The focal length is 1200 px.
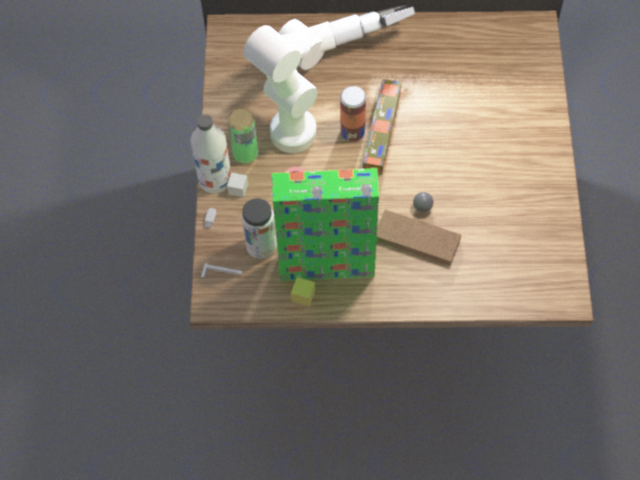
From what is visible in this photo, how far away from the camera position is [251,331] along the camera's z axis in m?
3.045

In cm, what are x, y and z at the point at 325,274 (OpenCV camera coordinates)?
(1.1, 6.8, 236.7)

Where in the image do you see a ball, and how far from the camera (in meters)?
(423, 202), 2.420 meters

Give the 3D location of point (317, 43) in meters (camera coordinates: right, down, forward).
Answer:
(-0.005, -0.415, 2.526)

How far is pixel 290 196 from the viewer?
2112 millimetres

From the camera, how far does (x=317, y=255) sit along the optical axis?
2.295m

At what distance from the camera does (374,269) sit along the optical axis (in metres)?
2.357

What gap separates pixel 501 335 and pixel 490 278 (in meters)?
0.680

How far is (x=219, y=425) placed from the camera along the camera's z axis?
292.6 cm

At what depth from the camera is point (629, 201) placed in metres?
3.208

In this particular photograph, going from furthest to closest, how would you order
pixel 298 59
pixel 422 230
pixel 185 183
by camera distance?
pixel 185 183, pixel 422 230, pixel 298 59

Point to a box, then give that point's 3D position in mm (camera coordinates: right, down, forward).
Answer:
(382,125), at (131, -241, 2515)

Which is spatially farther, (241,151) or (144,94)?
(144,94)

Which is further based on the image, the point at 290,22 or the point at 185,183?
the point at 185,183

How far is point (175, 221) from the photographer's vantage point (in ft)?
10.506

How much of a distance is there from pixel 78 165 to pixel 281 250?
3.942 ft

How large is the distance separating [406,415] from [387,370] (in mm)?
126

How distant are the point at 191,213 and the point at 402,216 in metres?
0.939

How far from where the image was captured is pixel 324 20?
2.696 metres
